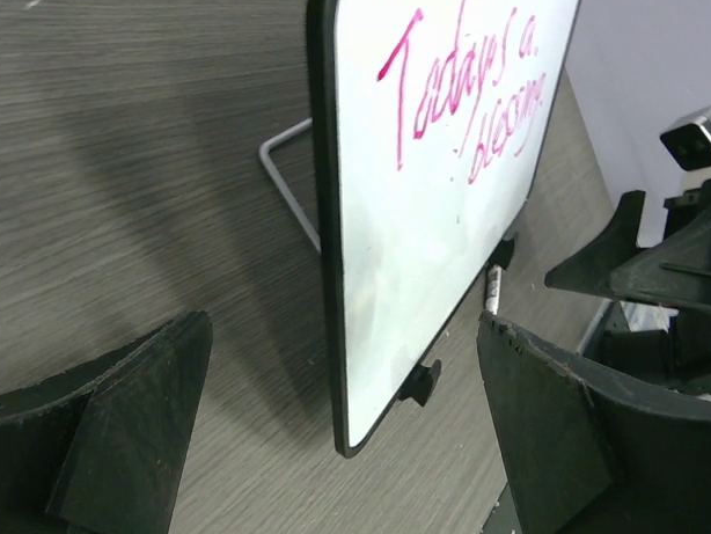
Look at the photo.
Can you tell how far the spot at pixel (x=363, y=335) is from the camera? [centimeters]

17.6 centimetres.

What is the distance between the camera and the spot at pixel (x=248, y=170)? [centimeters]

23.7 centimetres.

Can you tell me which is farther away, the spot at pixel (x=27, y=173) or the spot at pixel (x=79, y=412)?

The spot at pixel (x=27, y=173).

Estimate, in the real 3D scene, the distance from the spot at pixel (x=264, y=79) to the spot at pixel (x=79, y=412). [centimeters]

22.5 centimetres.

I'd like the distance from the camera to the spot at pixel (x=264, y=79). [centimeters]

25.8 centimetres.

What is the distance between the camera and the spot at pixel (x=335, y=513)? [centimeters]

23.1 centimetres.

